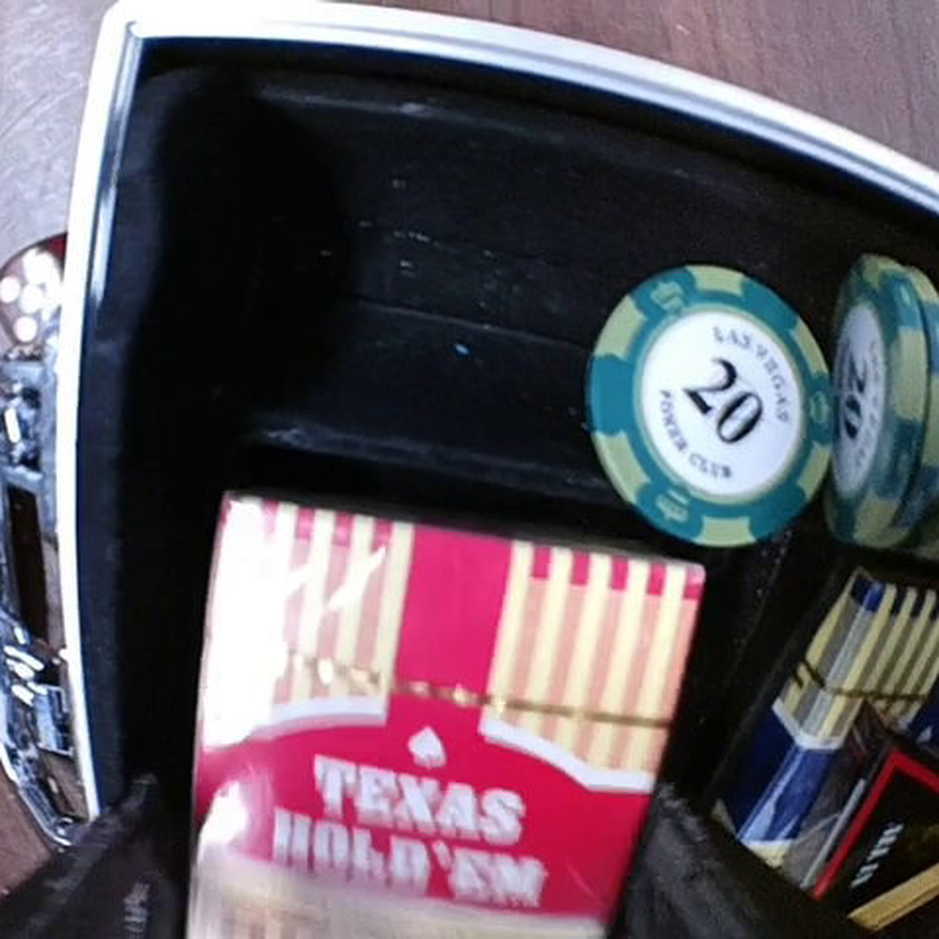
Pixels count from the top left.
gripper line to the standing chip at (711, 402), vertical (wrist cam) ... 6.1 centimetres up.
gripper approach offset of the standing chip at (711, 402) ... 1.7 centimetres.
pre-approach gripper alignment for the card box at (437, 726) ... 0.4 centimetres to the right; 2.9 centimetres up.
